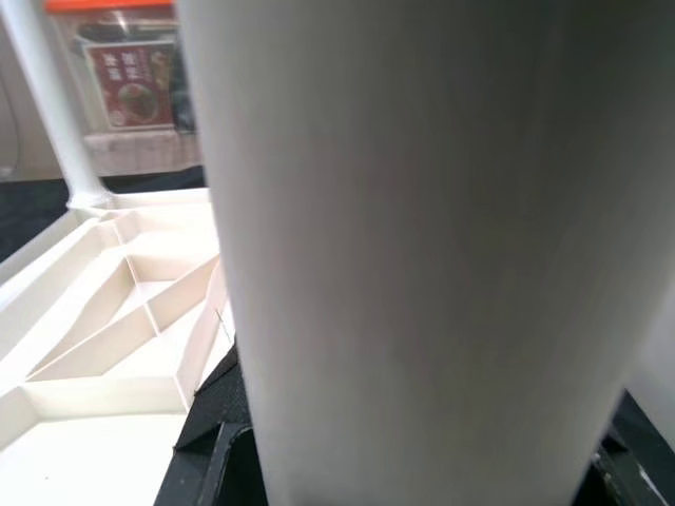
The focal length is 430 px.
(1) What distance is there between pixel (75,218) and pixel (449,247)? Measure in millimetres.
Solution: about 501 millimetres
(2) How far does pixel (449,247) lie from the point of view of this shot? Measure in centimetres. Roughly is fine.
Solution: about 5 centimetres
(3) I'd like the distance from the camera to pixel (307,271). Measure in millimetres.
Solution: about 51 millimetres
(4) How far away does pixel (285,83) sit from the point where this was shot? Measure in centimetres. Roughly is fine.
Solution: about 4 centimetres
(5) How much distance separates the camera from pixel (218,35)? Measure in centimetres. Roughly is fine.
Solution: about 4 centimetres
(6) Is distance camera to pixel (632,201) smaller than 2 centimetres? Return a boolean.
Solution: false
